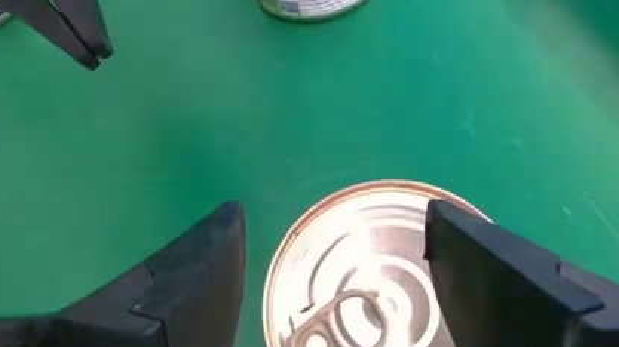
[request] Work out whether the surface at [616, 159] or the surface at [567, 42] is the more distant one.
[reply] surface at [567, 42]
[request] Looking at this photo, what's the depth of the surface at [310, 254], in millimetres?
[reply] 160
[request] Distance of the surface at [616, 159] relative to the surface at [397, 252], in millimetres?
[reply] 123
